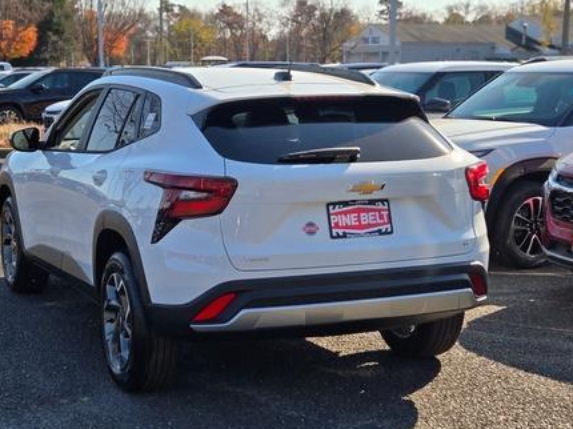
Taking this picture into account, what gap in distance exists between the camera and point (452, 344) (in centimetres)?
560

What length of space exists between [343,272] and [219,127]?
3.18 ft

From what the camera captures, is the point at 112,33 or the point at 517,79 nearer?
the point at 517,79

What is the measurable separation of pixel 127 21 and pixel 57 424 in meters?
67.1

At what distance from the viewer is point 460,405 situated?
16.2ft

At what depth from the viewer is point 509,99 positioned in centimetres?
941

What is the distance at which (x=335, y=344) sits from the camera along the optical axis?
602 centimetres

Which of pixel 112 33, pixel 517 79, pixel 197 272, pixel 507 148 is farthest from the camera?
pixel 112 33

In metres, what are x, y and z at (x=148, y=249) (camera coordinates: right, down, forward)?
(-0.69, 0.18, 4.65)

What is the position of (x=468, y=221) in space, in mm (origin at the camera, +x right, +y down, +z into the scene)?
(968, 39, 5024)

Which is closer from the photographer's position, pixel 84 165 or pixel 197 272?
pixel 197 272

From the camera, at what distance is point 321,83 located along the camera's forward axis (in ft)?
17.3

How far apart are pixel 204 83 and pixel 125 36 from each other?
220ft

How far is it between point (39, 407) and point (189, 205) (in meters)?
1.38

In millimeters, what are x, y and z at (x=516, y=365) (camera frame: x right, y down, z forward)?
(1363, 898, 5608)

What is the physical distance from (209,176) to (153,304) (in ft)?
2.32

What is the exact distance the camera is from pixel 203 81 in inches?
205

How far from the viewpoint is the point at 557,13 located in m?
75.0

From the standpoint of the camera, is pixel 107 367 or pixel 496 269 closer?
pixel 107 367

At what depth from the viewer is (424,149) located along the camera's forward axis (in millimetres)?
5010

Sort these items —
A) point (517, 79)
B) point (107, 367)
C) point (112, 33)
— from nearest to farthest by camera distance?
point (107, 367) → point (517, 79) → point (112, 33)

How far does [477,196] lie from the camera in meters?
5.12

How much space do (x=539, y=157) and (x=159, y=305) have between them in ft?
15.3
